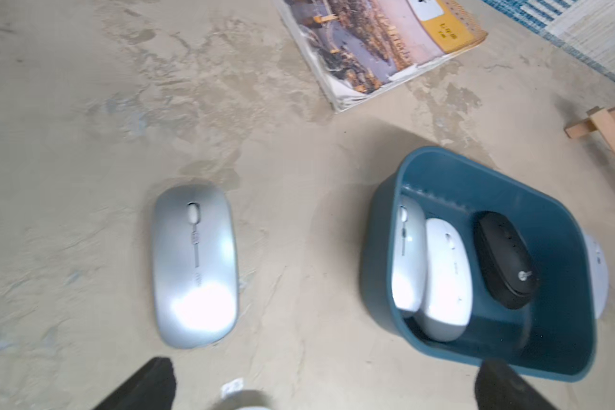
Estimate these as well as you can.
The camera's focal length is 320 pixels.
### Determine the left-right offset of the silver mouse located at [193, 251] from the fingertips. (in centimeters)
It's 9.5 centimeters left.

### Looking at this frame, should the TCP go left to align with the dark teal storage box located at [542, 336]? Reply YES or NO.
NO

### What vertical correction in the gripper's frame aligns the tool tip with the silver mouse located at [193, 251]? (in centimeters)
For the arm to point straight at the silver mouse located at [193, 251], its up/down shift in the end effector's frame is 4.8 centimeters down.

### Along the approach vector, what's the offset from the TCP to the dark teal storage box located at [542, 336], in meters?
Still 0.184 meters.

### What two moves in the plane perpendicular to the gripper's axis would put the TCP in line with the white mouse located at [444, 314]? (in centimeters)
To line the gripper up with the white mouse located at [444, 314] in its own frame, it should move 10.1 centimeters right and 13.0 centimeters down.

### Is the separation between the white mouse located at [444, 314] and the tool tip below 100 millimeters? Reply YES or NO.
NO

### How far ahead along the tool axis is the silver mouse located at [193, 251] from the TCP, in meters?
About 0.120 meters, forward only.

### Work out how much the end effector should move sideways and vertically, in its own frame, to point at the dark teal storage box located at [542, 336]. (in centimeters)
Move the gripper 23.4 centimeters right and 20.4 centimeters down.

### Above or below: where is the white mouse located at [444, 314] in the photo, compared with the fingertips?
In the photo, the white mouse located at [444, 314] is above the fingertips.

